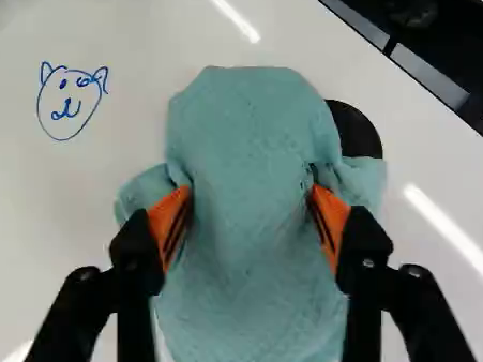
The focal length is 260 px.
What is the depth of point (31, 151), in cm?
24.9
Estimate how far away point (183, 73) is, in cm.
24.4
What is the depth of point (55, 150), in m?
0.246
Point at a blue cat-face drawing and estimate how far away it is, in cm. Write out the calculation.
Location: (70, 104)
Edge pixels: (68, 139), (74, 68)
Size in the image = √((74 - 68)² + (139 - 68)²) = 71 px
Physical size ≈ 7.5 cm
Distance from the camera = focal length · physical size / size in the image = 260 · 7.5 / 71 = 27.5 cm
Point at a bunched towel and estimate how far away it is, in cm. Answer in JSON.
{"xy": [251, 132], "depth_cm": 18.3}
